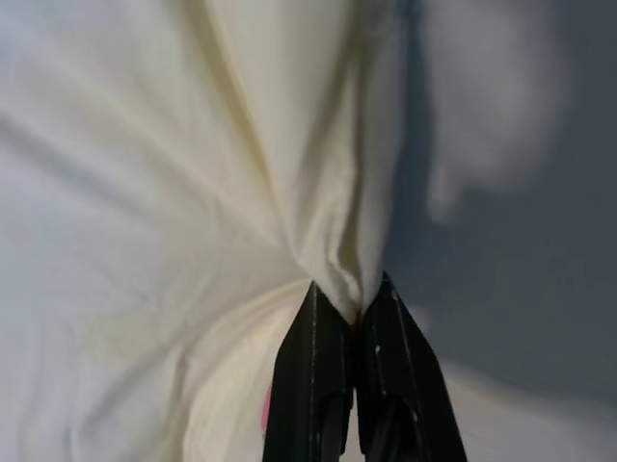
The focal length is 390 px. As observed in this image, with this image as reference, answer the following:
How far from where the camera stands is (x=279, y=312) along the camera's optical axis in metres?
0.109

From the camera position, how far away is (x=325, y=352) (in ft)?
0.236

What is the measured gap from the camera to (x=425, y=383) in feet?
0.229

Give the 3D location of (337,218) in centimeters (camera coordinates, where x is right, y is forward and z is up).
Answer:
(0.5, 8.0, 0.3)

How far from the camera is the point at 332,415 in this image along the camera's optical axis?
0.212ft

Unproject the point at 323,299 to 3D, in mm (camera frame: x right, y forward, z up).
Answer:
(2, 79, -13)

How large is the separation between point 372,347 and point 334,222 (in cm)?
2.5

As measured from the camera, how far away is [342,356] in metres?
0.073

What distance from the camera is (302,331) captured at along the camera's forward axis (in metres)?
0.075

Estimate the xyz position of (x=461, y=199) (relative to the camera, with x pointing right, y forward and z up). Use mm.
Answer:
(38, 102, 9)

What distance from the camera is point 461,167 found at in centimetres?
10.2

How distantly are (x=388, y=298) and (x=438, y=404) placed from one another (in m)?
0.021

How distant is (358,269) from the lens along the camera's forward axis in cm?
8.0

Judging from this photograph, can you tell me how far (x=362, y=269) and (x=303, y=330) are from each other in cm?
1.7

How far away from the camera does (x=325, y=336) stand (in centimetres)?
7.5
